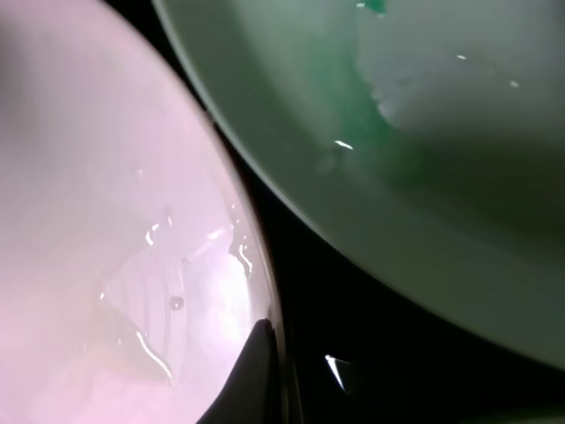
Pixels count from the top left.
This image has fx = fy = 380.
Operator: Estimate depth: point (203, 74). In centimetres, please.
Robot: The camera is 8.8 cm from point (203, 74).
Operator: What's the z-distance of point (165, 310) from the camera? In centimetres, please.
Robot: 10.7 cm.
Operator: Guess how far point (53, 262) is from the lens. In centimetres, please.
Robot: 11.8 cm or so.
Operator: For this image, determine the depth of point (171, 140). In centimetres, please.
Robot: Maybe 9.7 cm.
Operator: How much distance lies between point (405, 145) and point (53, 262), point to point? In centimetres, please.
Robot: roughly 10.9 cm
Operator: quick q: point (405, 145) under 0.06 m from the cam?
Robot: Nope.
